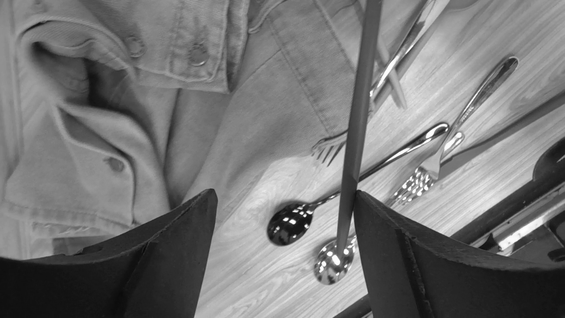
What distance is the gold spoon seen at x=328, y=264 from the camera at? 30.0 centimetres
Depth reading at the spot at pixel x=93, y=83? 27.0 centimetres
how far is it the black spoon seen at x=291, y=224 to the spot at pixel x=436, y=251 22.8 centimetres
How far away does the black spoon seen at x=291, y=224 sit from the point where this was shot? 29.4 centimetres
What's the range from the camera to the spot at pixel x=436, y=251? 7.3 centimetres
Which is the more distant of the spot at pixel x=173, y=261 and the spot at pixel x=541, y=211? the spot at pixel x=541, y=211
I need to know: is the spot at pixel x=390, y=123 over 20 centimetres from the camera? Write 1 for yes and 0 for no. 1
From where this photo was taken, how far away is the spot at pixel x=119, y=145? 25.8 centimetres
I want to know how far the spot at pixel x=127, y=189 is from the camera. 27.4 centimetres
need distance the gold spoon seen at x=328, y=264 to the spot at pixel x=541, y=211 23.0 centimetres
